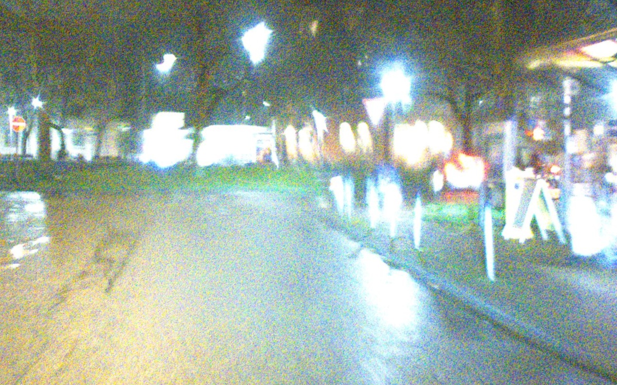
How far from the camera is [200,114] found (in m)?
31.6

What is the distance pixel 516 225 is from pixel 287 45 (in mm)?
20780

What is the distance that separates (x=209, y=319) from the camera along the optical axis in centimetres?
730

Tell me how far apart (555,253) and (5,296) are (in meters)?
7.21

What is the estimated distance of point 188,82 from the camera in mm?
31455

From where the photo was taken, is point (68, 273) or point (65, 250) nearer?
point (68, 273)

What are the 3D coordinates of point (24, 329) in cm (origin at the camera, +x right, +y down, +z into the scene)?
(-239, 110, 663)

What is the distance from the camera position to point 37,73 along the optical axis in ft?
109

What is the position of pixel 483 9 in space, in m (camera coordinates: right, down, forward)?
(3.74, -3.74, 16.79)

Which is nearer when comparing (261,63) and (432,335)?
(432,335)

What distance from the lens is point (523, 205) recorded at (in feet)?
44.8

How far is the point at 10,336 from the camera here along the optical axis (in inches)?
256

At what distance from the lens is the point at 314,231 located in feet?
48.7

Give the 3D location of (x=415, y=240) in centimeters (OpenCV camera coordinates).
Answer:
(175, 74, 1308)

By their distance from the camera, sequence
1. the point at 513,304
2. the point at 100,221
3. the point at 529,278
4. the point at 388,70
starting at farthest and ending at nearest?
the point at 388,70
the point at 100,221
the point at 529,278
the point at 513,304

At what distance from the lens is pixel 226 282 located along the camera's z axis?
913 cm

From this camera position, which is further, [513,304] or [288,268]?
[288,268]

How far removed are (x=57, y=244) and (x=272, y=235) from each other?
3692 mm

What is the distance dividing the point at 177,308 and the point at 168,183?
24480 millimetres

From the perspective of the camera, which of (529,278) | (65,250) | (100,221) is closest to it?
(529,278)

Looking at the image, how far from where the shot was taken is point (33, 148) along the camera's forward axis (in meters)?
32.3

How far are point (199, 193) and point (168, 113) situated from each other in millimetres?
3311

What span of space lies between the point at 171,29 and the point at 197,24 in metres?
1.97
